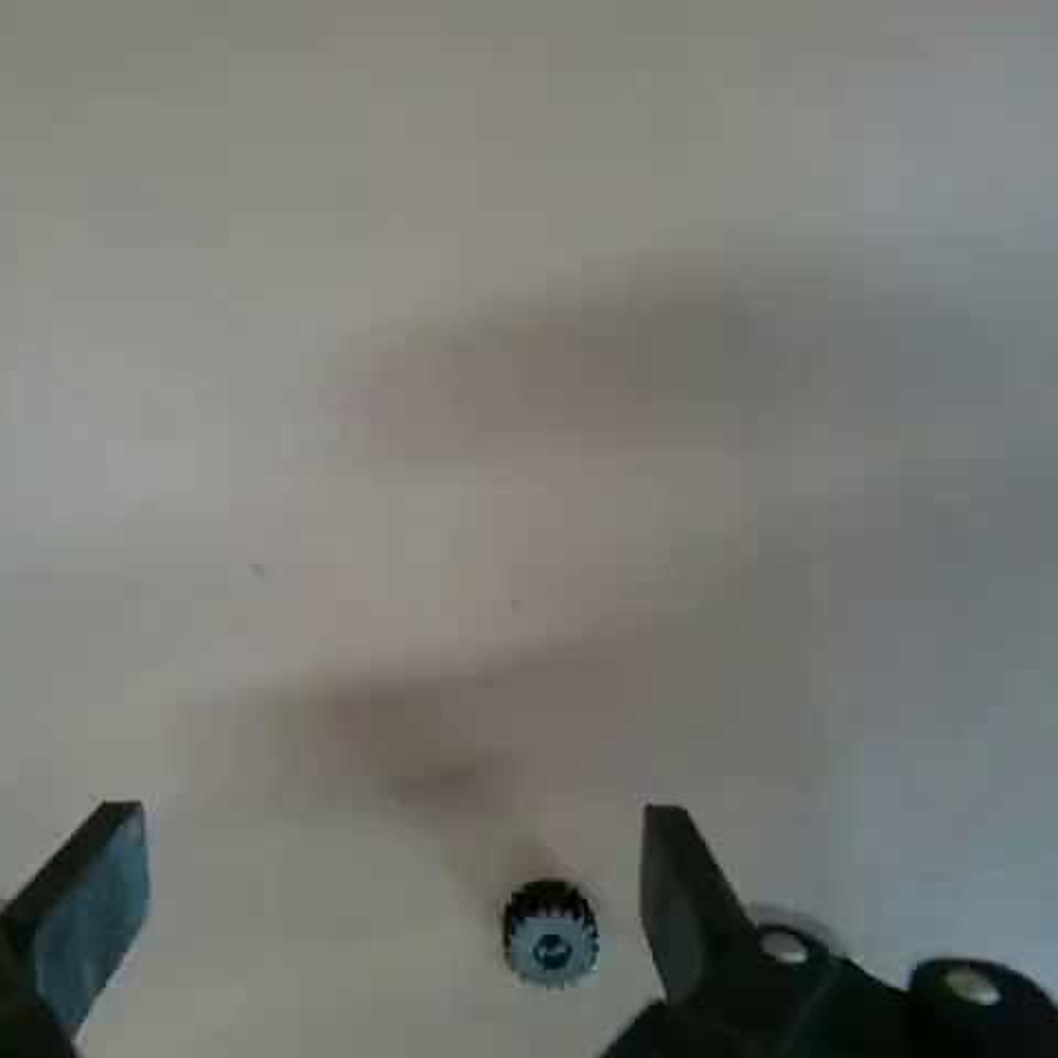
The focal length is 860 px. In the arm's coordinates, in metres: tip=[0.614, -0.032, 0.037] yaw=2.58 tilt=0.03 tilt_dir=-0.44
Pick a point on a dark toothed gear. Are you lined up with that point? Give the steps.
Dark toothed gear: at (552, 924)
Where the gripper would land: (414, 747)
Offset right in the picture: about 0.030 m
Offset up in the picture: about -0.037 m
Picture right, in the arm's axes = (cos(yaw), sin(yaw)) = (cos(2.58), sin(2.58)) = (-0.846, 0.533)
Picture up, in the arm's axes = (-sin(yaw), cos(yaw)) = (-0.533, -0.846)
Move = offset right * picture right + offset up * picture up = 0.030 * (-0.846, 0.533) + (-0.037) * (-0.533, -0.846) = (-0.006, 0.047) m
Goal = tip + move = (0.614, -0.032) + (-0.006, 0.047) = (0.608, 0.015) m
Length of the move = sqrt((-0.006)^2 + 0.047^2) = 0.047 m
Lined up (within 0.02 m)? 0.047 >= 0.02, so no
